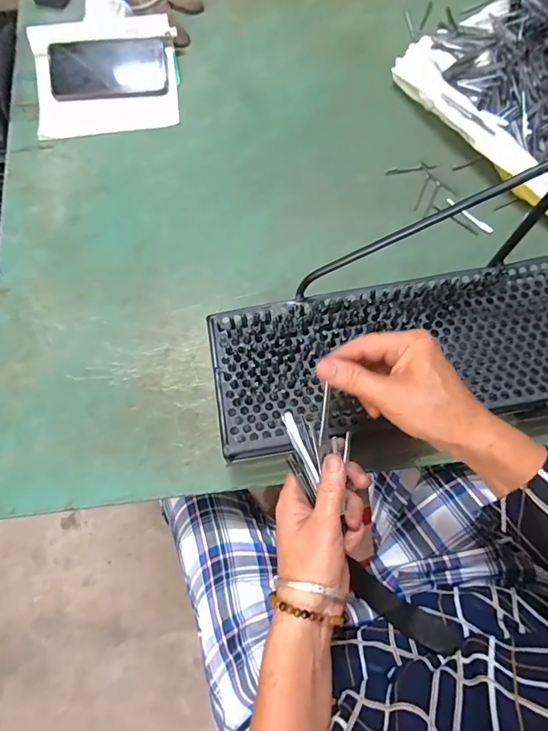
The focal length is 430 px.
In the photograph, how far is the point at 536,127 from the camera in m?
0.553

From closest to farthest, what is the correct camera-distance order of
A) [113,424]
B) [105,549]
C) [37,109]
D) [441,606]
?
[441,606]
[113,424]
[37,109]
[105,549]

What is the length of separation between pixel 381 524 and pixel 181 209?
480mm

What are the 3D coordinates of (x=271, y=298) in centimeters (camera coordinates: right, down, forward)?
(-0.2, -8.0, 51.4)

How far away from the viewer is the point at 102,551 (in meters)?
1.010

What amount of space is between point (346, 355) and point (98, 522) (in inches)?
37.28

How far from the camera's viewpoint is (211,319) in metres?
0.436

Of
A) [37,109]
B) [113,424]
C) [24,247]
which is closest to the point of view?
[113,424]

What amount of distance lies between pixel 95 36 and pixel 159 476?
63.1 centimetres

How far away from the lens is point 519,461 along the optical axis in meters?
0.287

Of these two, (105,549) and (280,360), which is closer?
(280,360)

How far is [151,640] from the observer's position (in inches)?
36.56

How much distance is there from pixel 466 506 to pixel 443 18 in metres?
0.696

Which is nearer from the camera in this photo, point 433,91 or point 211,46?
point 433,91

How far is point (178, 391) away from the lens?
482 millimetres

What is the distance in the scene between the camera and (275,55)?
0.637 meters

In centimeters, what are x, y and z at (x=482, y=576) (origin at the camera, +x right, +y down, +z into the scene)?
(20.6, 20.8, 42.5)

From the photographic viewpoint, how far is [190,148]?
1.980ft

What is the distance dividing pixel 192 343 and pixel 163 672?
812 millimetres

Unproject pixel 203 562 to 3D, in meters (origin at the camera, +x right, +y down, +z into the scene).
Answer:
(-0.084, 0.234, 0.509)

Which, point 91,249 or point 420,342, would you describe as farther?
point 91,249

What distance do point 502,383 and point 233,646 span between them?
14.91 inches

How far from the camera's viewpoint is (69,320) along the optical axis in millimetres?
517
